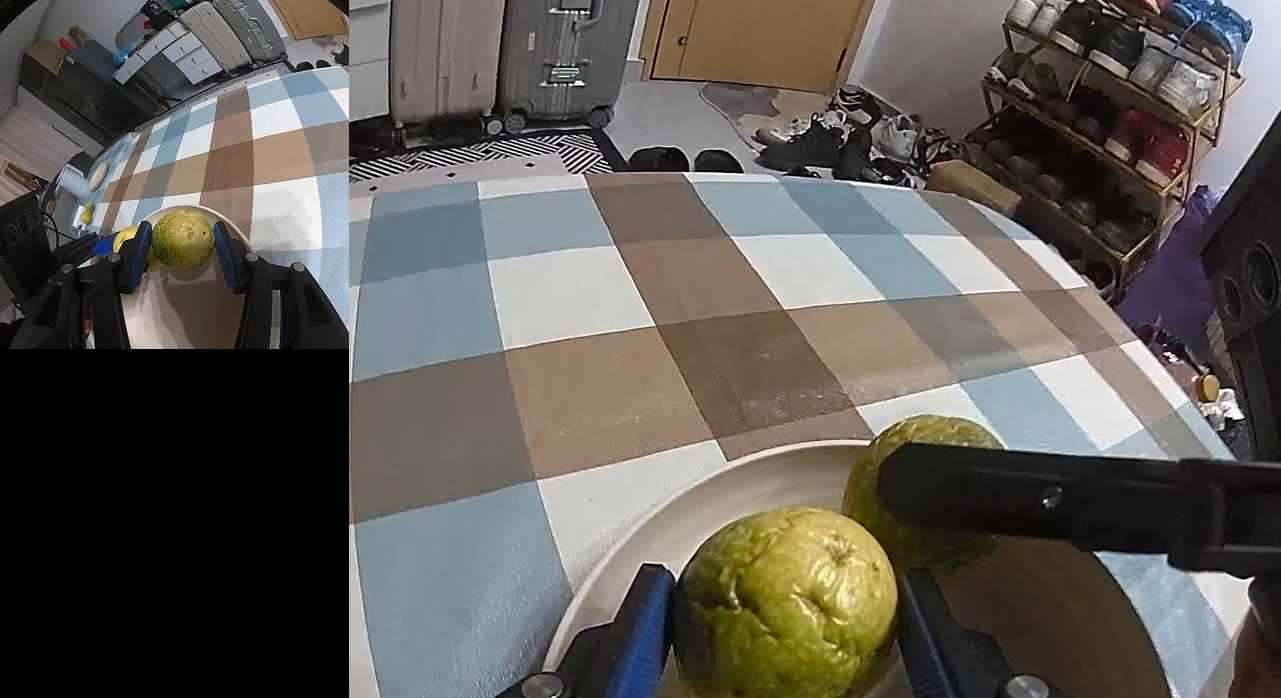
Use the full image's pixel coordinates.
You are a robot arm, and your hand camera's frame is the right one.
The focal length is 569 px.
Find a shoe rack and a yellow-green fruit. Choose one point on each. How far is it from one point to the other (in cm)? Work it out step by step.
Shoe rack: pixel (1105, 87), depth: about 118.0 cm
Yellow-green fruit: pixel (786, 621), depth: about 9.9 cm
Difference across the image: about 133.6 cm
Depth difference = 118.0 - 9.9 = 108.1 cm
Distance = sqrt(difference across the image^2 + depth difference^2) = sqrt(133.6^2 + 108.1^2) = 171.9 cm
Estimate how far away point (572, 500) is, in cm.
17.1
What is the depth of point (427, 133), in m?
1.111
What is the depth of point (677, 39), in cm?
169.5
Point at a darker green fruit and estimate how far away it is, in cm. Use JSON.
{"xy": [868, 493], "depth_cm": 14.6}
